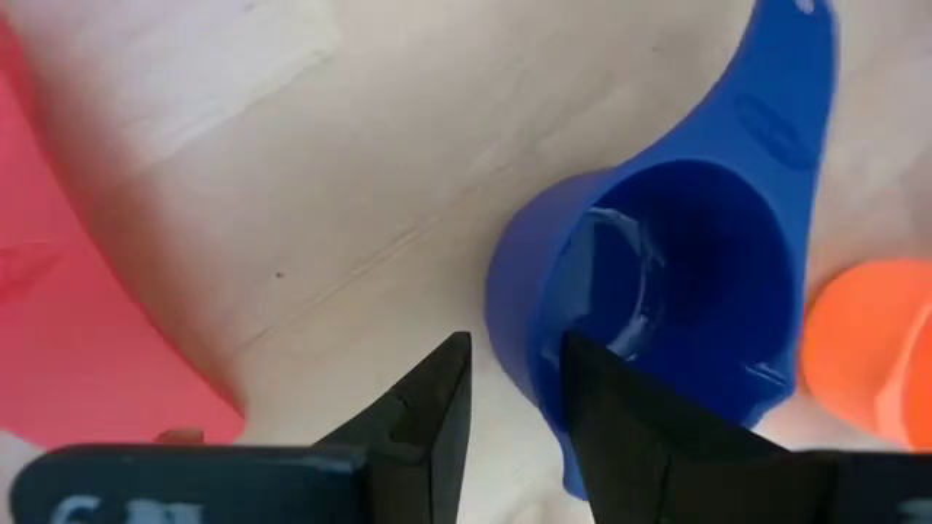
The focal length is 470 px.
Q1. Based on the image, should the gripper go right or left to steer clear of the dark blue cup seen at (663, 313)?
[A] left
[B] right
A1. [A] left

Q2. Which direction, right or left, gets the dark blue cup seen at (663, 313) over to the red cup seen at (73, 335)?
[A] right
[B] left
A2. [B] left

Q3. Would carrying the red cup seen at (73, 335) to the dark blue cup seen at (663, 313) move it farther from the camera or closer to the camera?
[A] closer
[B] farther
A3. [B] farther

